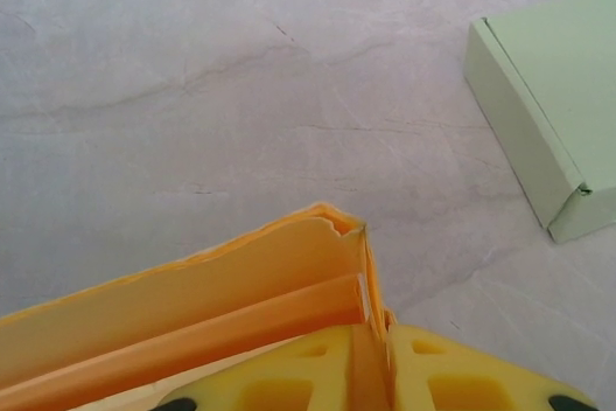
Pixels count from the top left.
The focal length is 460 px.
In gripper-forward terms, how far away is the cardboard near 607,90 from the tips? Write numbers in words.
five inches
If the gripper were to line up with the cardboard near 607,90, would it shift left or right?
right
